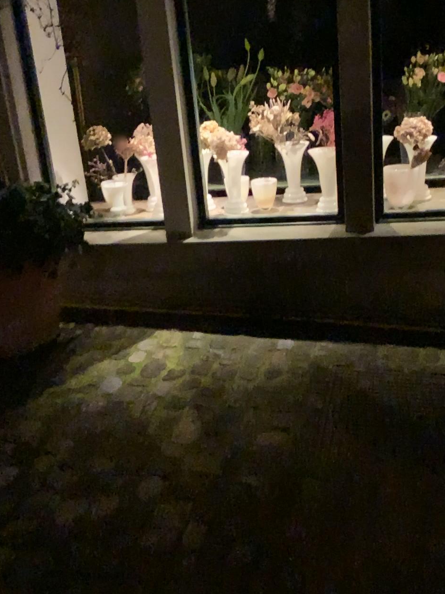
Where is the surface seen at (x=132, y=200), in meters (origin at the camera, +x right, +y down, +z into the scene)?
(-0.46, -0.49, 3.88)

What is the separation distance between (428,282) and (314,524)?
1471 millimetres

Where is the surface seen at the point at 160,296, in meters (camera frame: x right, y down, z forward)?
(-0.28, 0.00, 3.49)

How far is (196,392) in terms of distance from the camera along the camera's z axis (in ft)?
9.26

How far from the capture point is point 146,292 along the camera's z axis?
11.5 ft

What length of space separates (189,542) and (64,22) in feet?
6.91

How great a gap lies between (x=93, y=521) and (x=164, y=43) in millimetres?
1989

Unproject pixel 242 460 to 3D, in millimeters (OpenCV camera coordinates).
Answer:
(65, 514, 2383)

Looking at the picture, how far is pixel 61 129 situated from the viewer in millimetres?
3943

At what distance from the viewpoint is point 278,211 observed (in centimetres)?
348

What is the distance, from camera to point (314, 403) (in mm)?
2715

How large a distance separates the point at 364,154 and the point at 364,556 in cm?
186

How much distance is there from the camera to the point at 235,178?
3.59m

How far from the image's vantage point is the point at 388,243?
3194 mm

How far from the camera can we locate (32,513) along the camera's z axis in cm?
217

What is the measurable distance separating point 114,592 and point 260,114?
2642 mm

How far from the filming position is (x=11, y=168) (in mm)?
3460
